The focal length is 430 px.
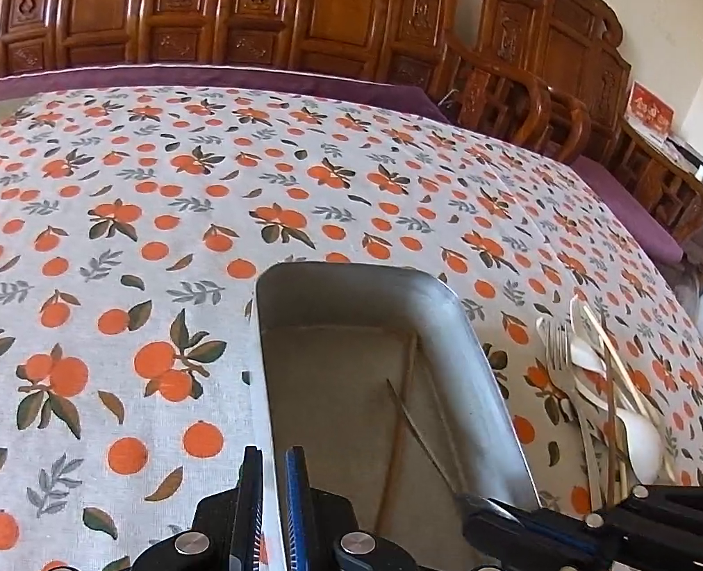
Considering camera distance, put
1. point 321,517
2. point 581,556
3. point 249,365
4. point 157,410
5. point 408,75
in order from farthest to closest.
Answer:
point 408,75
point 249,365
point 157,410
point 581,556
point 321,517

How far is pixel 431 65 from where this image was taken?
1.22m

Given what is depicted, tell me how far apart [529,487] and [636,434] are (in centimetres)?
16.8

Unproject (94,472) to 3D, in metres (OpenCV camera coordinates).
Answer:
(-0.125, 0.089, 0.167)

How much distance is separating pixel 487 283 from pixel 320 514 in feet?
1.05

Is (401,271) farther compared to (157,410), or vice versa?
(401,271)

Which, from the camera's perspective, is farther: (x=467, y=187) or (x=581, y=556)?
(x=467, y=187)

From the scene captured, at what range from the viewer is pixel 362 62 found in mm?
1182

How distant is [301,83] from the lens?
1.04 metres

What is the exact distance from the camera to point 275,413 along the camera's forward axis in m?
0.22

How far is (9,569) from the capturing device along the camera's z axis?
114 mm

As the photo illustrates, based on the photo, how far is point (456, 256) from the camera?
0.39 metres

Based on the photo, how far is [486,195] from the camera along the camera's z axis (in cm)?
51.8

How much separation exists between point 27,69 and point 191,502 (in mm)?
1404

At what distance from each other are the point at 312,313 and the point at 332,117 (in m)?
0.41

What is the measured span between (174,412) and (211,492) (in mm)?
50

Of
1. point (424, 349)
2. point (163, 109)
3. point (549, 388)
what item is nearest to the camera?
point (424, 349)

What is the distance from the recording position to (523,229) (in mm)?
482

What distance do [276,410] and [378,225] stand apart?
0.22 meters

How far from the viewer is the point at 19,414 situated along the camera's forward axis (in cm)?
17.2

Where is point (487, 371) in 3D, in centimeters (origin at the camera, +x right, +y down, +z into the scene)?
(7.4, 4.3, 21.8)

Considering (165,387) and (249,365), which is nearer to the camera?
(165,387)

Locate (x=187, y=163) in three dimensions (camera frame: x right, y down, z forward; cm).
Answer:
(-15.8, -12.7, 39.5)
